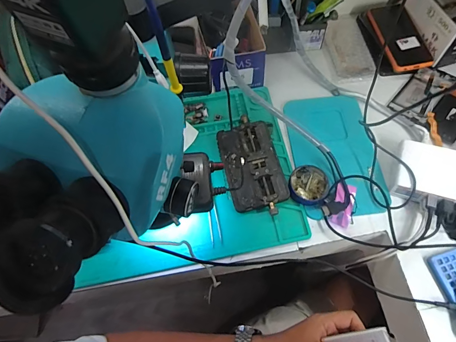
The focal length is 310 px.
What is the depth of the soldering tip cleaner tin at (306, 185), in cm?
48.4
